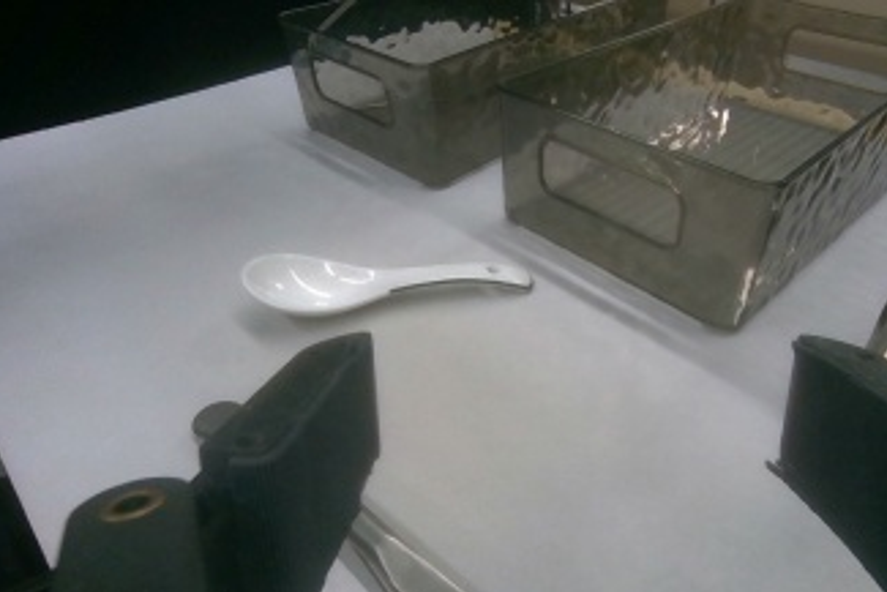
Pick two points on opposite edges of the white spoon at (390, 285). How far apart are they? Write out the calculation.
Physical span: about 13.8 cm
Endpoints: (244, 285), (533, 285)
Span in pixels = 533 - 244 = 289 px
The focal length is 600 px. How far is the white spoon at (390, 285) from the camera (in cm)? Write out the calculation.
Distance from the camera = focal length * physical span / span in pixels = 600 * 13.8 / 289 = 28.7 cm
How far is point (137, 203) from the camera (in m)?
0.36
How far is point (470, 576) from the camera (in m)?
0.19
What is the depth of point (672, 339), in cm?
27.0
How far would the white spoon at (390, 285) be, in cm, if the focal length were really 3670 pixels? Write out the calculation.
Distance from the camera = focal length * physical span / span in pixels = 3670 * 13.8 / 289 = 175.2 cm
